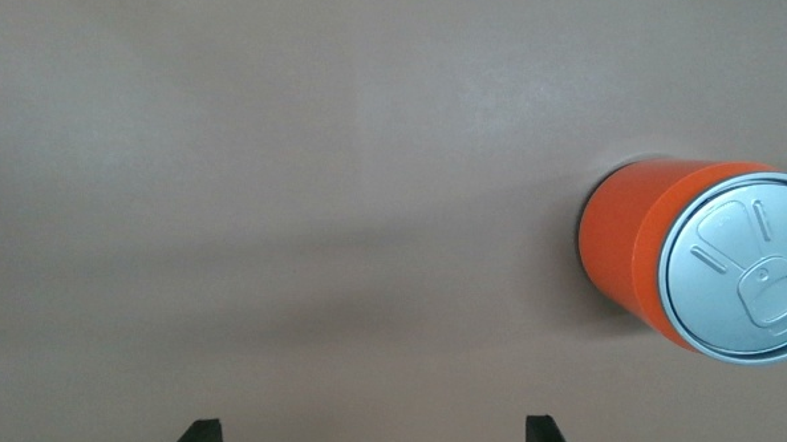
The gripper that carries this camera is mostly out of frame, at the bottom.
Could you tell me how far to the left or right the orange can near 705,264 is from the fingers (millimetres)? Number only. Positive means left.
-259
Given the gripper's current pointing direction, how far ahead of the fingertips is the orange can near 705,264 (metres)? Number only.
0.259
